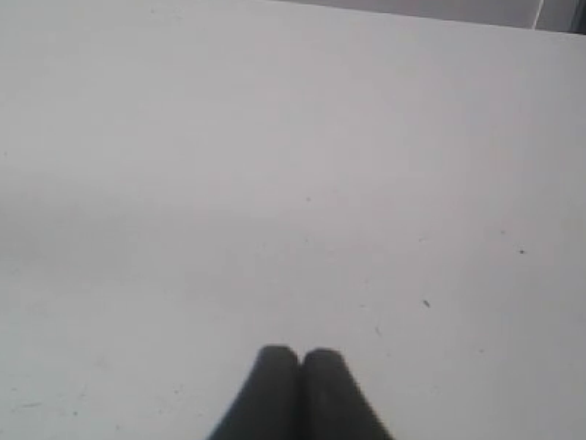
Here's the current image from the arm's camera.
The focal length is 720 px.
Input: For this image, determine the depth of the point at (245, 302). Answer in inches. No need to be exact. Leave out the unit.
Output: 14
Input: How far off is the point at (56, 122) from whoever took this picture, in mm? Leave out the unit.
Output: 489
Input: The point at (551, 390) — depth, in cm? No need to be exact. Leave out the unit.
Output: 34
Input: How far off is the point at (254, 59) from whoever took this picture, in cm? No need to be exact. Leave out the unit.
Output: 59
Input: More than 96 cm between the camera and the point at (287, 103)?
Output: Nope
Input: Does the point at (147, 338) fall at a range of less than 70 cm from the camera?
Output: Yep
